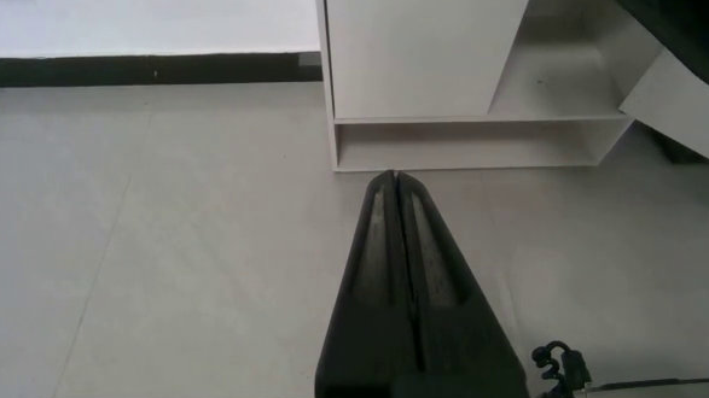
Say the depth of the cabinet at (463, 142).
A: 17.8 in B: 53.0 in C: 25.6 in D: 36.8 in
C
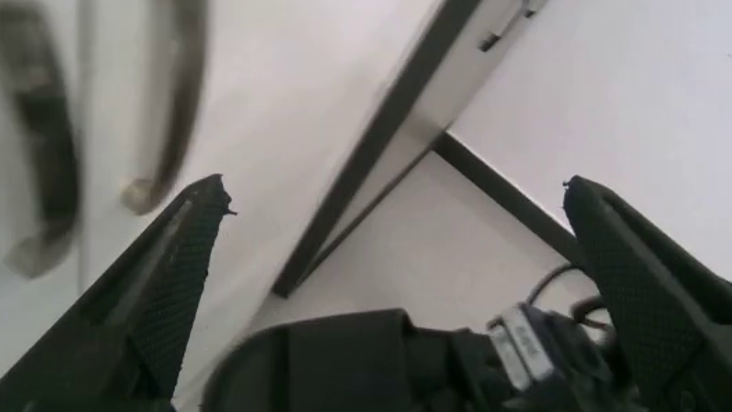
Say the depth of the spot at pixel (703, 65).
A: 30.3 in B: 16.2 in
A
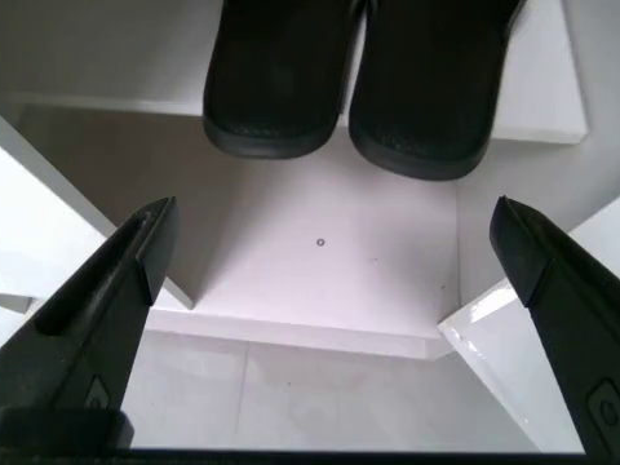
Say the depth of the bottom shelf at (324, 270).
A: 14.7 in B: 21.5 in
A
